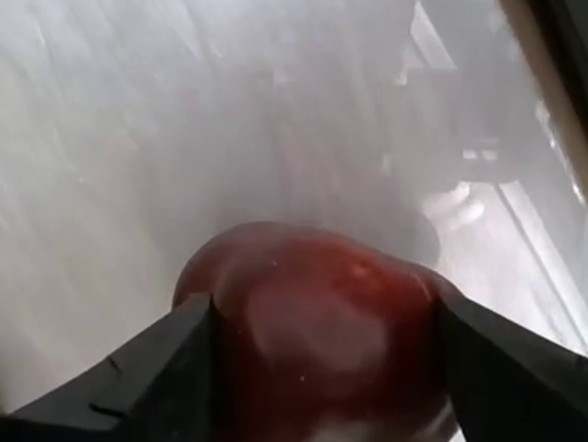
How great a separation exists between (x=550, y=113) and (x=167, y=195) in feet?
0.34

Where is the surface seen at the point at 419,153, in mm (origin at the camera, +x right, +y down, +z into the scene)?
(34, -18, 135)

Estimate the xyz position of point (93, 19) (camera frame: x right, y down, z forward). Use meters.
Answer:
(-0.050, -0.050, 0.122)

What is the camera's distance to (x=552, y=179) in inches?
5.42

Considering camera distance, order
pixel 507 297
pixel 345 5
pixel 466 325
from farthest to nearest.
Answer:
1. pixel 507 297
2. pixel 345 5
3. pixel 466 325

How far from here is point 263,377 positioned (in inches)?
3.60

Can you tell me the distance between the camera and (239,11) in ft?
0.40

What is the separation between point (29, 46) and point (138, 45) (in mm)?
29

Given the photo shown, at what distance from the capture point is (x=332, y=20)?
0.400 ft

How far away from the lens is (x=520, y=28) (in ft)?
0.40

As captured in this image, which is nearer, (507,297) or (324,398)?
(324,398)

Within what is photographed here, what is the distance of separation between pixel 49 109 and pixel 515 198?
130mm

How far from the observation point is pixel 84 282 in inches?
6.09

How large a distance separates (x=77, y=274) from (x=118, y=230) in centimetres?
2.2

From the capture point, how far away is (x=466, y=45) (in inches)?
4.87

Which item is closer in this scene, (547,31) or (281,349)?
(281,349)

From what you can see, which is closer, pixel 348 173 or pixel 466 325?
pixel 466 325

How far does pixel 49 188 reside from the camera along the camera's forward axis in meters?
0.14

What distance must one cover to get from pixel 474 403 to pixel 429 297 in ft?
0.07

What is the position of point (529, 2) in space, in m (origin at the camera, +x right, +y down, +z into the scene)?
(0.055, -0.051, 0.119)

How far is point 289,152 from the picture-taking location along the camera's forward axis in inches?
5.35

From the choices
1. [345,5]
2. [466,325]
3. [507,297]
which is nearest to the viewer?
[466,325]
